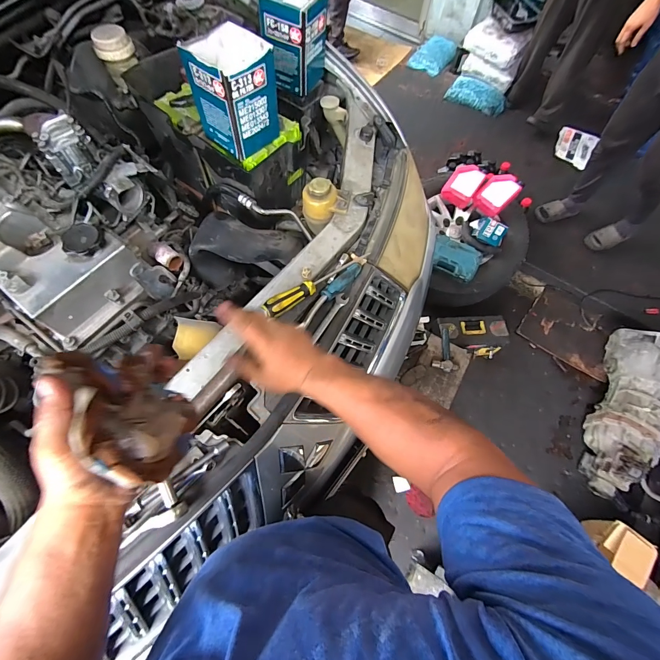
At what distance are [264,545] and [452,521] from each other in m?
0.210

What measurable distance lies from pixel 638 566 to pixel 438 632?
1.630 metres

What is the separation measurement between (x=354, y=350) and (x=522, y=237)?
4.788 ft

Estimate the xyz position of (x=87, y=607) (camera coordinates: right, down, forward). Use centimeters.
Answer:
(-20.2, 23.0, 27.3)

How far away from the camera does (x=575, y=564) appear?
0.676 ft

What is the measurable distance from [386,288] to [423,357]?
2.558 ft

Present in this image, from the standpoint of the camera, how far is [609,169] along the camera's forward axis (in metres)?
1.678

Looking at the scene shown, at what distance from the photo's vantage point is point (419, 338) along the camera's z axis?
1418 millimetres

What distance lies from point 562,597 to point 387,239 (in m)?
0.623

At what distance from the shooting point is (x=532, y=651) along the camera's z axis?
160 mm

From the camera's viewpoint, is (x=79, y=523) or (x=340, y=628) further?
(x=79, y=523)

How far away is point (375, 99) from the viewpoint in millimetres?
787

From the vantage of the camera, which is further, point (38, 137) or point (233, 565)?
point (38, 137)

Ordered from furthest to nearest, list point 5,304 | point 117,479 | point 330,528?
1. point 5,304
2. point 330,528
3. point 117,479

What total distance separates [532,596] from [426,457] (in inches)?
6.36

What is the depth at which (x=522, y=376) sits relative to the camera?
1.794m

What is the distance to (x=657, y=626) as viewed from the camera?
16.3 cm

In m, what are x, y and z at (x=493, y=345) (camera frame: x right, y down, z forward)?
(0.799, 0.076, 1.607)

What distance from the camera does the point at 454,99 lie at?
2.334 m

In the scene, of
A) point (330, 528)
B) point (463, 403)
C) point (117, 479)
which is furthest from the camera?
point (463, 403)

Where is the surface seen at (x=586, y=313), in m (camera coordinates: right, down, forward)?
(1.455, -0.091, 1.862)

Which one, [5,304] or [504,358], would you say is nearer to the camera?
[5,304]

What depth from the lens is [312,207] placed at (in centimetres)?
68.1
